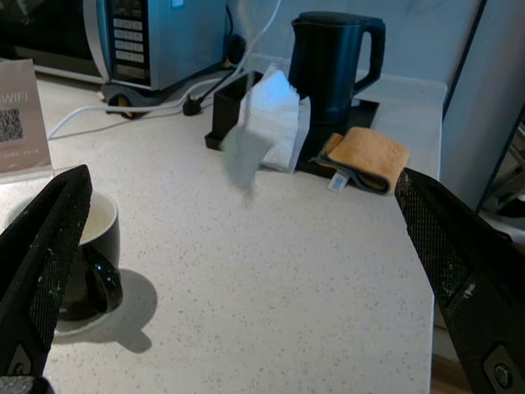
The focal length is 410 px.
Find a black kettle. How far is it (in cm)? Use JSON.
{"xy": [329, 32], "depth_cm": 68.8}
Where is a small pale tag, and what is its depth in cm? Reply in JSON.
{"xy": [340, 178], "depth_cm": 58.4}
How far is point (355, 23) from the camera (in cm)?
69.1
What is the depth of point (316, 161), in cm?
59.9
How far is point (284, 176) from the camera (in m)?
0.606
